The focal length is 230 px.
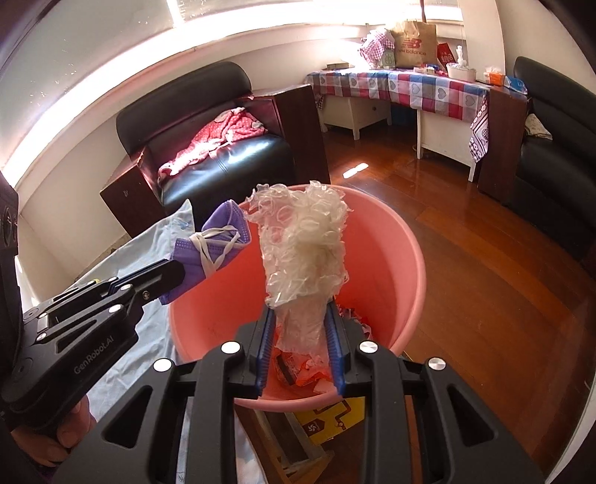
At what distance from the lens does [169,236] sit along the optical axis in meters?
0.314

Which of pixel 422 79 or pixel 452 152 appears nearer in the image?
pixel 422 79

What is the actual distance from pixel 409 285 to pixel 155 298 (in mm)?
191

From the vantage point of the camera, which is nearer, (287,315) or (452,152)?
(287,315)

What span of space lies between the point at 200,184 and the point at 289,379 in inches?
28.80

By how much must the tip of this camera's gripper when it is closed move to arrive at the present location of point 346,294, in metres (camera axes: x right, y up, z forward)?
(0.069, -0.035, 0.195)

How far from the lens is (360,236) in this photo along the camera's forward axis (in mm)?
251

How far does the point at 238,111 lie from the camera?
997 mm

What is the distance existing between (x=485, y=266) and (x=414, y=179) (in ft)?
1.986

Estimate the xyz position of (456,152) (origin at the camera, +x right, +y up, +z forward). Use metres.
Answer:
(0.844, 0.497, 0.948)

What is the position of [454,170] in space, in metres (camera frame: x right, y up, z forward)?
(0.886, 0.425, 1.039)

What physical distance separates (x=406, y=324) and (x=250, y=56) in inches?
65.59

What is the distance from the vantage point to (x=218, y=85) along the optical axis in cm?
100.3

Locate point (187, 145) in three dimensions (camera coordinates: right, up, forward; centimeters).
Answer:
(-58.0, 51.8, 101.4)

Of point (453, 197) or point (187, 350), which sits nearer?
point (187, 350)

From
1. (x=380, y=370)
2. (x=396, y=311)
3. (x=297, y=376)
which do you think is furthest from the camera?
(x=297, y=376)

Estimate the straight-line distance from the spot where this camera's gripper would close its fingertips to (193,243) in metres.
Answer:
0.093

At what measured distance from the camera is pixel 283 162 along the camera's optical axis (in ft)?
2.875

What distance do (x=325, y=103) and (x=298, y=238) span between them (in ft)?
5.826

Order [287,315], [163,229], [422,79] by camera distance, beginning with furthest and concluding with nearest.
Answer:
1. [422,79]
2. [163,229]
3. [287,315]

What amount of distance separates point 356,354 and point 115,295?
123 millimetres

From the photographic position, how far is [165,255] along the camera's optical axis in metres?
0.284

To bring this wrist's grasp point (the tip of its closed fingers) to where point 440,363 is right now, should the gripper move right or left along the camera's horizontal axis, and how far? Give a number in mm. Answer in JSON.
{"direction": "right", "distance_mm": 50}

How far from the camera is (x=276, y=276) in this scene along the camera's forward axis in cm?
11.4

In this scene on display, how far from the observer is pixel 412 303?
0.145 m

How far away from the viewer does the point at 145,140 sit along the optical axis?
93.4cm

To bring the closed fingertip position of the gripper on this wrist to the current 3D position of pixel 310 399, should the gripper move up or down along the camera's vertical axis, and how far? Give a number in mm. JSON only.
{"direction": "down", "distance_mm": 54}
